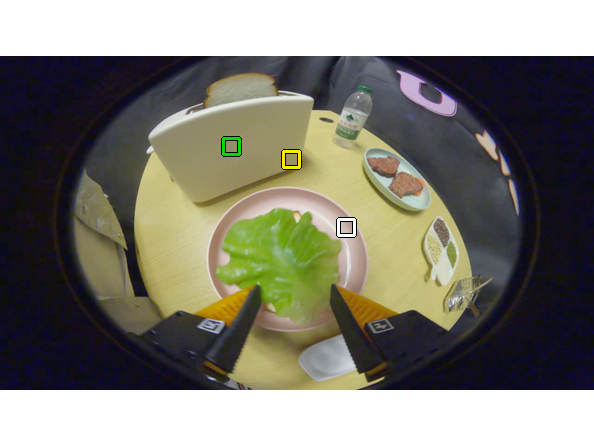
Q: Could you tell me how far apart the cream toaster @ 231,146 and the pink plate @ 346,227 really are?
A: Looks like 19.3 cm.
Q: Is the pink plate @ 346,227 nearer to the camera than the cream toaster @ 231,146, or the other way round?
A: The cream toaster.
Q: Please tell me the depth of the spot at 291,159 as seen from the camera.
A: Somewhere near 22.8 cm.
